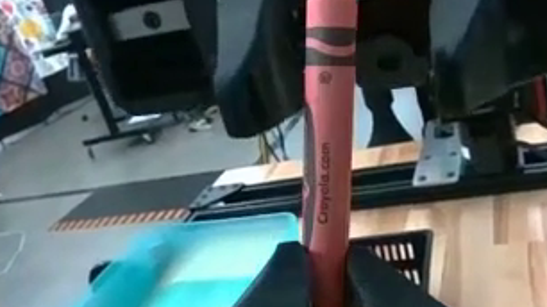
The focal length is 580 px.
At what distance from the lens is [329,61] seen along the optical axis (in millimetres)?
95

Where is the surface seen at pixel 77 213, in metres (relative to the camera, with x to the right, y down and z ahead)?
(-1.176, 0.361, 3.466)

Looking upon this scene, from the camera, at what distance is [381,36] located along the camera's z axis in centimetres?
17.5

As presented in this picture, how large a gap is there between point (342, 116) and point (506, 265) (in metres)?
0.449

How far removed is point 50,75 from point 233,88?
606.9 cm

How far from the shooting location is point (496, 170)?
24.00 inches

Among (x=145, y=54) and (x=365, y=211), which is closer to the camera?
(x=145, y=54)

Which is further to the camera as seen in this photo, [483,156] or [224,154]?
[224,154]

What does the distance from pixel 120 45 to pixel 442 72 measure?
0.402 ft

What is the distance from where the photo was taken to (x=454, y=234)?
0.559m

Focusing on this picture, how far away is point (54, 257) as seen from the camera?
9.796 feet

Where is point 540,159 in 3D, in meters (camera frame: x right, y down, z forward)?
(0.281, 0.007, 0.607)

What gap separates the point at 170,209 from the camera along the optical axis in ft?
10.224

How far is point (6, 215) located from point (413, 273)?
383.1cm

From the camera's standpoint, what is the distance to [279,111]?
121 millimetres

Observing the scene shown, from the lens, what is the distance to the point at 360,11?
0.171 m

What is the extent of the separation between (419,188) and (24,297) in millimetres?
2515

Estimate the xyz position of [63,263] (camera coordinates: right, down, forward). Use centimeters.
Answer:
(-105.5, 55.2, 288.7)

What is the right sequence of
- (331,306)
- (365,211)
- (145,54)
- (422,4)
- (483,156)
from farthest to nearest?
(365,211), (483,156), (145,54), (422,4), (331,306)

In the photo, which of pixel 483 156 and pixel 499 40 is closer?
pixel 499 40

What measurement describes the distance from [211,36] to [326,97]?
77 millimetres

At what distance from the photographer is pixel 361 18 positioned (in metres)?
0.173

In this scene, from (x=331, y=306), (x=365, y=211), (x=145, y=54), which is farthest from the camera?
(x=365, y=211)
